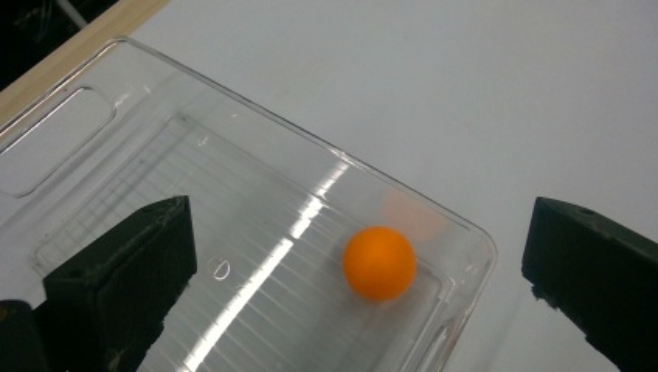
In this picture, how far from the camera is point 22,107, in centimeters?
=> Roughly 34.4 centimeters
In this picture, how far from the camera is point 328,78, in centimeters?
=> Roughly 29.2 centimeters
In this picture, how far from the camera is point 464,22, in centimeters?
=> Roughly 30.2 centimeters
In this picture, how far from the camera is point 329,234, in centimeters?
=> Roughly 22.7 centimeters
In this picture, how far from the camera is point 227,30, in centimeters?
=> Roughly 33.7 centimeters
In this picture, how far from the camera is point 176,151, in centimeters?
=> Roughly 27.5 centimeters
